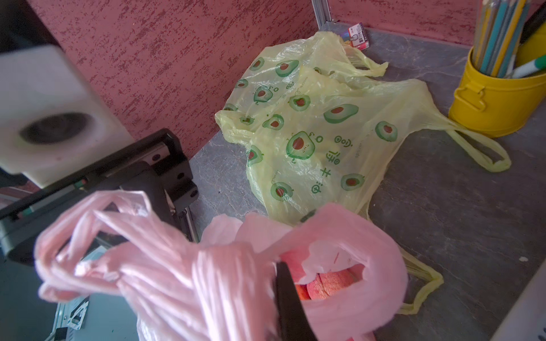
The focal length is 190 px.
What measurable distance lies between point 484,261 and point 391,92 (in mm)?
290

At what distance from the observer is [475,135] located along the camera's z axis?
11.83 inches

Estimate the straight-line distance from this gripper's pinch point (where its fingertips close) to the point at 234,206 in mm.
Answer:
409

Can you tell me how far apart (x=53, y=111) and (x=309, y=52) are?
553 millimetres

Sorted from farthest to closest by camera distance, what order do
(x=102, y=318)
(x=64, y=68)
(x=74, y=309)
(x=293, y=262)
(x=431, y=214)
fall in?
(x=74, y=309)
(x=102, y=318)
(x=431, y=214)
(x=293, y=262)
(x=64, y=68)

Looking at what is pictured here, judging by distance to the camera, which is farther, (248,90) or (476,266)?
(248,90)

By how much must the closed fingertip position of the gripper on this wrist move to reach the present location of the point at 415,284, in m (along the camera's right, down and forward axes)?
(0.207, 0.105, 0.177)

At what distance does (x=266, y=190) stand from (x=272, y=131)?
0.126 meters

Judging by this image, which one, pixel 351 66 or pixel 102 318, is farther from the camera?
pixel 102 318

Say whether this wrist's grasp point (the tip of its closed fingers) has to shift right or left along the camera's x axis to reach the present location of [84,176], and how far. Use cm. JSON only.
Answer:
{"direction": "left", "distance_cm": 11.2}

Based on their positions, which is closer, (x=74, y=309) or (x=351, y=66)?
(x=351, y=66)

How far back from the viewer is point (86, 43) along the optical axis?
1.428 feet

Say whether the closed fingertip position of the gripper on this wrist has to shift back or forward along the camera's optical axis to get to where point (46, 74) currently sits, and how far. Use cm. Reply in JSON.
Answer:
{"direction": "back", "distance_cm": 3.8}

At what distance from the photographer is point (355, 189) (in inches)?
13.27

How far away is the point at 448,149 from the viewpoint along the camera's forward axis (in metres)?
0.325

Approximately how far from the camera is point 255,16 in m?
0.578

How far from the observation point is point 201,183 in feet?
1.946

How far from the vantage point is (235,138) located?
0.482m

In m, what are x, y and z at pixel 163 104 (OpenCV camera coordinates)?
(-0.323, -0.177, 0.584)

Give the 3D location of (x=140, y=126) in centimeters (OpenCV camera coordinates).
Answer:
(-39.5, -11.5, 58.5)

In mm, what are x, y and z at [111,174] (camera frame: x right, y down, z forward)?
(-99, 5, 120)

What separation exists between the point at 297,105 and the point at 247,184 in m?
0.223

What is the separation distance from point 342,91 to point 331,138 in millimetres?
107

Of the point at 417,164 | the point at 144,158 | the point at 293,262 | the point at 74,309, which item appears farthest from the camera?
the point at 74,309

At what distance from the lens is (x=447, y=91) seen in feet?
1.206

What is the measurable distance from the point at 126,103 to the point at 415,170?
0.706 meters

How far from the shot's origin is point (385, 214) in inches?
12.89
